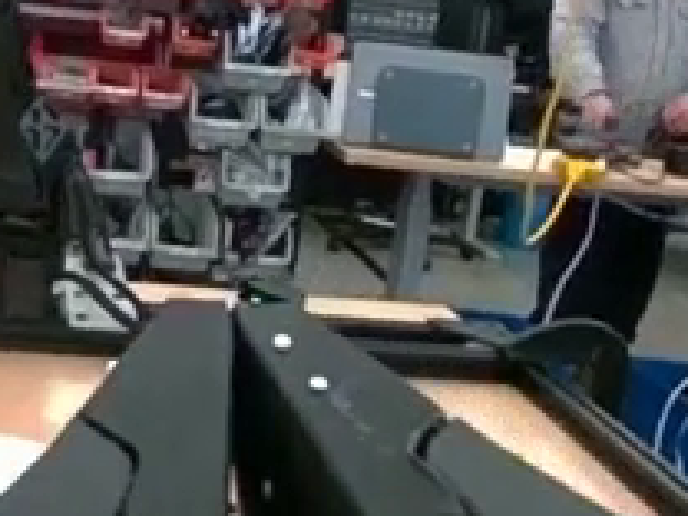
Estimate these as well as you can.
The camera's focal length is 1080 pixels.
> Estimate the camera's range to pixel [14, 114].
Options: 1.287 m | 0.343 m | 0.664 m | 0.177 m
0.664 m
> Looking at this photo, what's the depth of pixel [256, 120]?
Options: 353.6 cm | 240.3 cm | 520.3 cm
240.3 cm
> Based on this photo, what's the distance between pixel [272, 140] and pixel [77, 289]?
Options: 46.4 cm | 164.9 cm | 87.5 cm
164.9 cm
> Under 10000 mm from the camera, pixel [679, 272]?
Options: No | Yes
Yes
